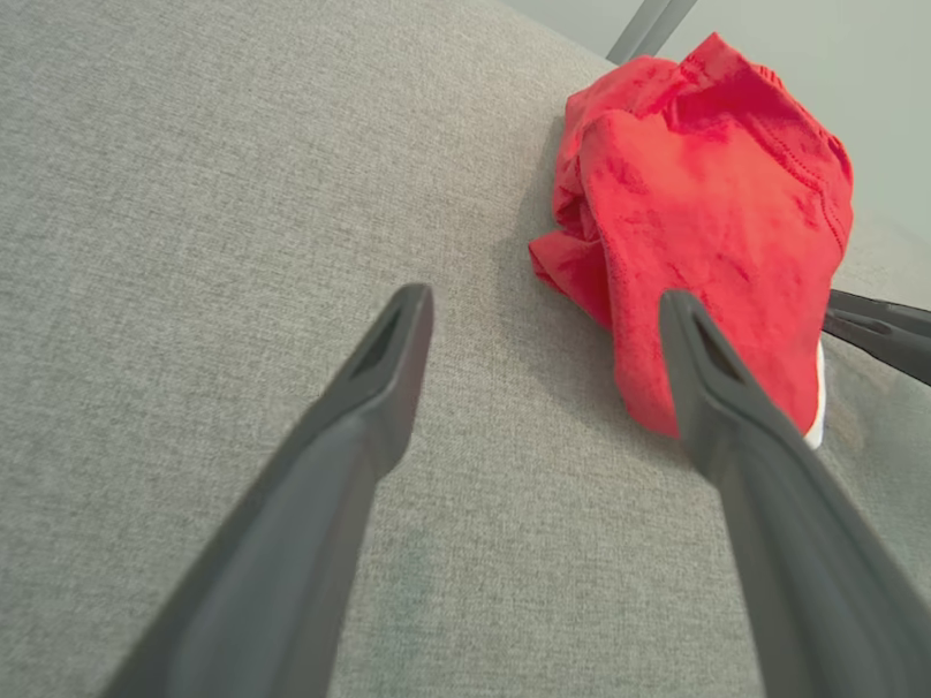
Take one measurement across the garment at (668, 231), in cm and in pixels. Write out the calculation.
True size ≈ 10.9 cm
Opposite edges: (554, 214), (843, 257)
Size in pixels = √((843 − 554)² + (257 − 214)²) = 292 px
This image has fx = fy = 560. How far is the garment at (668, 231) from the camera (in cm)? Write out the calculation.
Depth = focal length × true size ÷ size in pixels = 560 × 10.9 ÷ 292 = 20.9 cm
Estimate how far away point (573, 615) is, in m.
0.167
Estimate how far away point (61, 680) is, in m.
0.109
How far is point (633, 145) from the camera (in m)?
0.188
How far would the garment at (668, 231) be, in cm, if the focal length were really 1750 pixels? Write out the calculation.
Depth = focal length × true size ÷ size in pixels = 1750 × 10.9 ÷ 292 = 65.3 cm
